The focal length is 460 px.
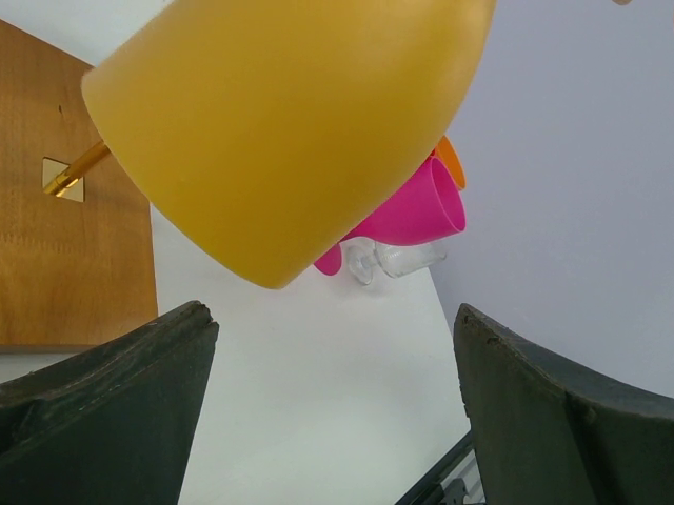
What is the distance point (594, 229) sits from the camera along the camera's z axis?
73.2 cm

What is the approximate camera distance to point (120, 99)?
4.02 inches

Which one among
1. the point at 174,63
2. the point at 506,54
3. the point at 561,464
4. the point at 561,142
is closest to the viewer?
the point at 561,464

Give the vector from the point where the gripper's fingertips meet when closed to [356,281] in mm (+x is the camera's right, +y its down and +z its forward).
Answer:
(27, 20, 447)

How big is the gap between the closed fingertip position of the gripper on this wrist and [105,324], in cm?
18.8

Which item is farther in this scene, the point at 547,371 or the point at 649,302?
the point at 649,302

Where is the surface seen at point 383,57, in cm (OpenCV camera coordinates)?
(1.0, -4.2, 9.8)

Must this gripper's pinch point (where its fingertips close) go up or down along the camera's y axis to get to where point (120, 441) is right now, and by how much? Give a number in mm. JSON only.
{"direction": "down", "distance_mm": 19}

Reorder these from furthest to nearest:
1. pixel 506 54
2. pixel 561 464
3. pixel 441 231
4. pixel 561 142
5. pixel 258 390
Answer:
pixel 506 54, pixel 561 142, pixel 441 231, pixel 258 390, pixel 561 464

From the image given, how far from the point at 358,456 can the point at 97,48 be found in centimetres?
44.2

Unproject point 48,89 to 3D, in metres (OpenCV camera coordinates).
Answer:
(-0.190, -0.107, 0.303)

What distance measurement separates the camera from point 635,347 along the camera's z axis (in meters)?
0.691

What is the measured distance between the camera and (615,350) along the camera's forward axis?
27.73 inches

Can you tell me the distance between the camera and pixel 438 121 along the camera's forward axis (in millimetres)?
117

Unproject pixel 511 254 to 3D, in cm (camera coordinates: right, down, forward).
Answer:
(30.8, 0.3, 80.0)

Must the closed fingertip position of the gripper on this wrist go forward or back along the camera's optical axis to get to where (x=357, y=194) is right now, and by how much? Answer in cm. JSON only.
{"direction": "back", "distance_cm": 3.5}

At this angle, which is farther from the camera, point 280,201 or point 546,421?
point 280,201

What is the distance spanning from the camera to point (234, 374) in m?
0.370

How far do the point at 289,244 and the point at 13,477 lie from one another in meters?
0.069

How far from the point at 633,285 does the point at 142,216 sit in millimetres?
711

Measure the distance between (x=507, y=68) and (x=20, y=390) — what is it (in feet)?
2.977

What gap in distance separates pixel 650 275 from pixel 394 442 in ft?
1.584

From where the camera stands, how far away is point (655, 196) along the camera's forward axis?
0.691m

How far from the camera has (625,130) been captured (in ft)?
2.359

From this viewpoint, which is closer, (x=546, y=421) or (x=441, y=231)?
(x=546, y=421)

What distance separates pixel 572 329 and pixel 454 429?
261 mm

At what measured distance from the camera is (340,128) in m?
0.100
